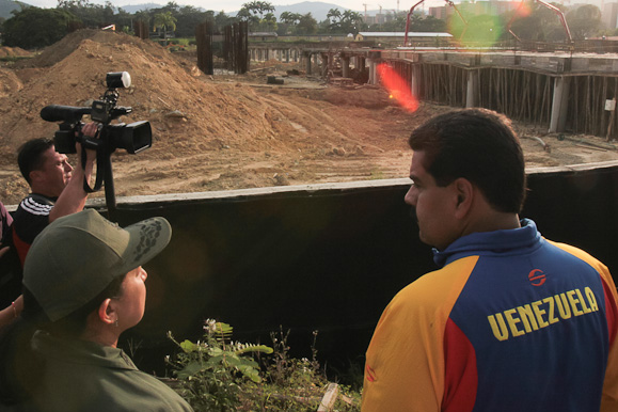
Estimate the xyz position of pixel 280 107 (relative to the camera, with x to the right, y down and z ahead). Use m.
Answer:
(-1.23, -4.33, 23.69)

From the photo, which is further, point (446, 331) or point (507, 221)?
point (507, 221)

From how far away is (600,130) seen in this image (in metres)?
18.7

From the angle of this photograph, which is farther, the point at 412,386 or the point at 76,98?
the point at 76,98

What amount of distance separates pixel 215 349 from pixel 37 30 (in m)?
74.2

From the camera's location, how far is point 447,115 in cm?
151

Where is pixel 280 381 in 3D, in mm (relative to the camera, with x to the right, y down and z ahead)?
(-192, 1199, 3722)

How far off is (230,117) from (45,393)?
58.2 feet

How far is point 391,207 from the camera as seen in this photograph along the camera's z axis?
14.5ft

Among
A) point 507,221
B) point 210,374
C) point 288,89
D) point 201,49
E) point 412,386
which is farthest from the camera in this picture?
point 201,49

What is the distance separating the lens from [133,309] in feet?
5.05

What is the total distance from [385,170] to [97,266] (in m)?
13.2

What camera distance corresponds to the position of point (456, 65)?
27106 millimetres

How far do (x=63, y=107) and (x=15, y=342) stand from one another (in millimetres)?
1978

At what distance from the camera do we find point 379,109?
2869cm

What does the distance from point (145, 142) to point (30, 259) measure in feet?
4.89

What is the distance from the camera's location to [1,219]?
373 centimetres

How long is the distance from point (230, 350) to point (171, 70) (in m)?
19.1

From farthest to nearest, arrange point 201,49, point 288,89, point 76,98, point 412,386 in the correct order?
point 201,49 > point 288,89 > point 76,98 > point 412,386

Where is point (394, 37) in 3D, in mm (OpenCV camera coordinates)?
(9900, -19439, 61389)

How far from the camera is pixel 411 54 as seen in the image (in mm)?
32646

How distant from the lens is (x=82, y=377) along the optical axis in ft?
4.41

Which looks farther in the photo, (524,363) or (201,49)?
(201,49)
